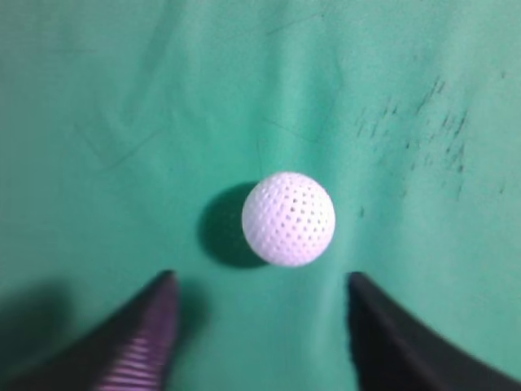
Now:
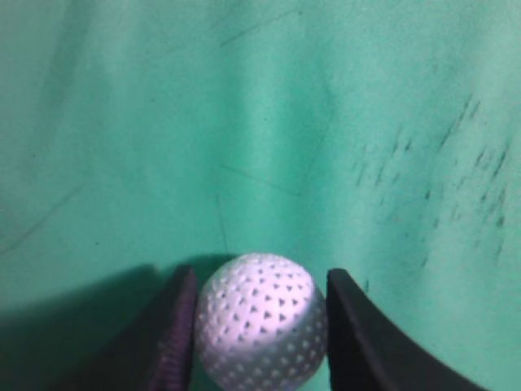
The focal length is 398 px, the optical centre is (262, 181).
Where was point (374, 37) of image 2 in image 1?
[372, 34]
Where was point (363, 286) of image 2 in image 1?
[359, 211]
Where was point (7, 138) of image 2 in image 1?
[115, 92]
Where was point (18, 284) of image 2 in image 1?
[111, 196]
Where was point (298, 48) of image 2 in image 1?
[319, 39]
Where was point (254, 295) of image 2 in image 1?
[287, 183]
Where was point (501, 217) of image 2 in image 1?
[461, 165]
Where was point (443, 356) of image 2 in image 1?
[417, 266]
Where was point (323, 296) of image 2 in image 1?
on the gripper
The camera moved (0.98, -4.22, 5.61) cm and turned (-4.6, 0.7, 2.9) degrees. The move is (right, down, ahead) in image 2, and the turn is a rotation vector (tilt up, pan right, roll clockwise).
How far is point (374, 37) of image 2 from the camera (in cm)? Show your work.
Match in image 1: (372, 34)
Lens distortion: small
With the camera's turn undone = (372, 34) rotated by (4.6, -0.7, -2.9) degrees = (362, -8)
Shift in y = -8 - 37 = -45 px
Pixels from centre = -8 - 181 = -189 px
Depth = (focal length · move down - pixels from centre · move ahead) / shift = (398 · (-4.22) - (-189) · 5.61) / (-45) = (-1679.56 - (-1060.29)) / (-45) = -619.27 / (-45) = 13.8 cm
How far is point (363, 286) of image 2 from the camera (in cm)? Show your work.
Match in image 1: (359, 211)
Lens distortion: small
With the camera's turn undone = (359, 211) rotated by (4.6, -0.7, -2.9) degrees = (354, 174)
Shift in y = 174 - 286 = -112 px
Pixels from centre = 174 - 181 = -7 px
Depth = (focal length · move down - pixels from centre · move ahead) / shift = (398 · (-4.22) - (-7) · 5.61) / (-112) = (-1679.56 - (-39.27)) / (-112) = -1640.29 / (-112) = 14.6 cm
